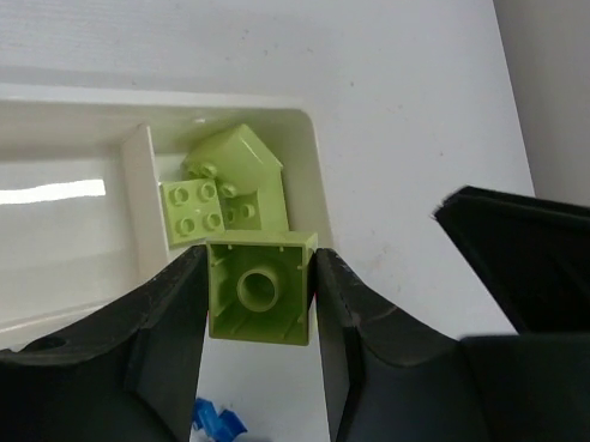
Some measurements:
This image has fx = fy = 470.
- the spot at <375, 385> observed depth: 0.06 m.
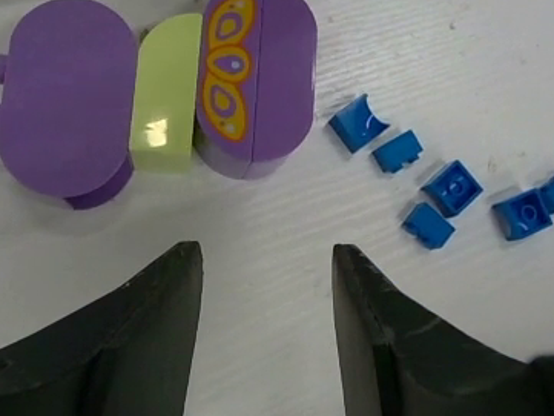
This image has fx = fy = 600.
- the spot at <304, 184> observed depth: 0.22 m.
